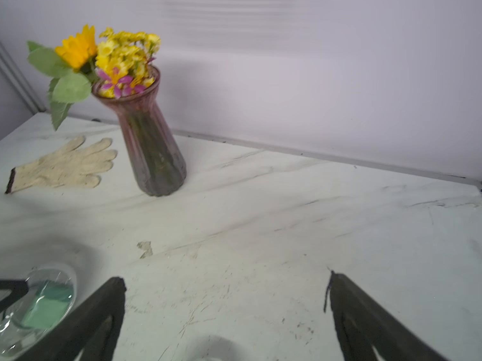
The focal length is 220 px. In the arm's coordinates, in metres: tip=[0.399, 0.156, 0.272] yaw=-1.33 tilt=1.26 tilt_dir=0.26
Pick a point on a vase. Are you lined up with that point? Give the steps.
Vase: at (156, 159)
Going straight down, the gripper lands: below the picture
Offset right in the picture ≈ -0.133 m
Offset up in the picture ≈ 0.247 m
Picture right, in the arm's axes = (cos(yaw), sin(yaw)) = (cos(-1.33), sin(-1.33)) = (0.238, -0.971)
Picture up, in the arm's axes = (-sin(yaw), cos(yaw)) = (0.971, 0.238)
Move = offset right × picture right + offset up × picture up = -0.133 × (0.238, -0.971) + 0.247 × (0.971, 0.238) = (0.208, 0.188) m
Target = tip + move = (0.399, 0.156) + (0.208, 0.188) = (0.607, 0.344) m
Distance to move = √(0.208² + 0.188²) = 0.280 m
Lined up (within 0.02 m)? 0.280 ≥ 0.02, so no
